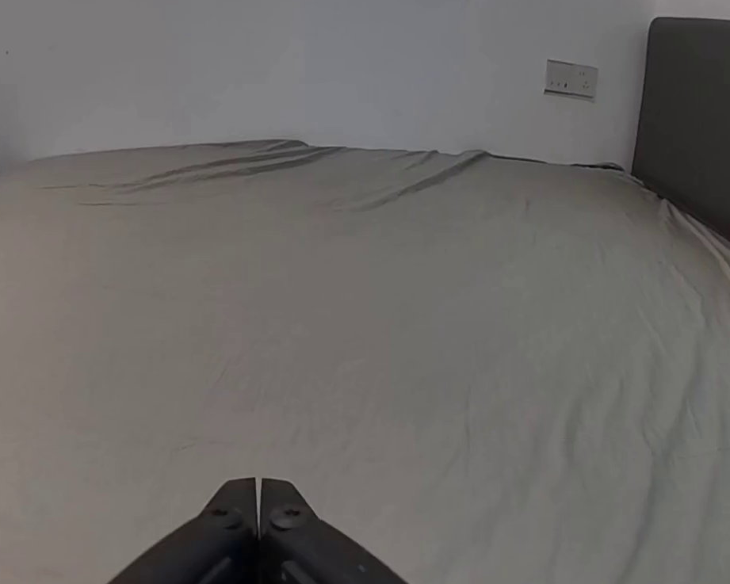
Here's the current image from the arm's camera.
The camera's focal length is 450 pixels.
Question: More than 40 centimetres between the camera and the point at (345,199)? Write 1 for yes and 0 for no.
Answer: 1

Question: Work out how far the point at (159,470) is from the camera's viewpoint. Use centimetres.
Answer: roughly 30.9 centimetres

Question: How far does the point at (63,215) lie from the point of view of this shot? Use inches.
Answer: roughly 29.5 inches

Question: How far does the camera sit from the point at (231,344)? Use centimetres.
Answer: roughly 45.7 centimetres

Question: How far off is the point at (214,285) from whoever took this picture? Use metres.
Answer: roughly 0.558 metres

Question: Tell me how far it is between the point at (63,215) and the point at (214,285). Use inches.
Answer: roughly 18.4 inches

